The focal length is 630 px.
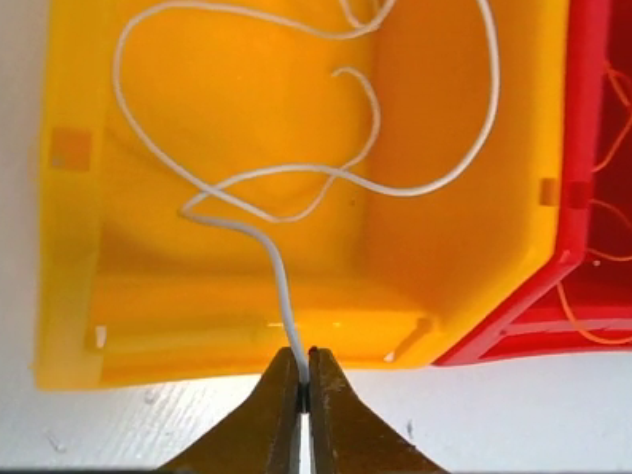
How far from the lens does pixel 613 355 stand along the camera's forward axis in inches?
11.33

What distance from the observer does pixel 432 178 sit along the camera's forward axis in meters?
0.188

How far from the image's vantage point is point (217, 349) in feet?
0.505

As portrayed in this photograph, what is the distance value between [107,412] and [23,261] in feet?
0.168

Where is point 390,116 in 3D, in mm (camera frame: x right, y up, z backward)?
(24, 39, -209)

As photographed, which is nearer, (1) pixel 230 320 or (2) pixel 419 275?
(1) pixel 230 320

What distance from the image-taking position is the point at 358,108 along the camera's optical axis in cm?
21.8

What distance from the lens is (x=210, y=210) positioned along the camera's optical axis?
0.642ft

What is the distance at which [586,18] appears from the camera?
0.514 feet

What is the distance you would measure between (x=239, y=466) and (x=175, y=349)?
74mm

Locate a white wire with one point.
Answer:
(276, 263)

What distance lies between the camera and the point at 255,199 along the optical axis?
20.2 centimetres

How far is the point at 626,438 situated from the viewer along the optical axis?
0.297 m

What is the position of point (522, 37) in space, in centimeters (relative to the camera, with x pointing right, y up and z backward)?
(5.1, 5.0, -16.0)

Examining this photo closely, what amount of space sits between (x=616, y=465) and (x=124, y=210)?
0.850 ft

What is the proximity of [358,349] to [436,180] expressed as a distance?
54 mm

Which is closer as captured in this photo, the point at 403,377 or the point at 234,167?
the point at 234,167

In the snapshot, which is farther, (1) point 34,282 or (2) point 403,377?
(2) point 403,377
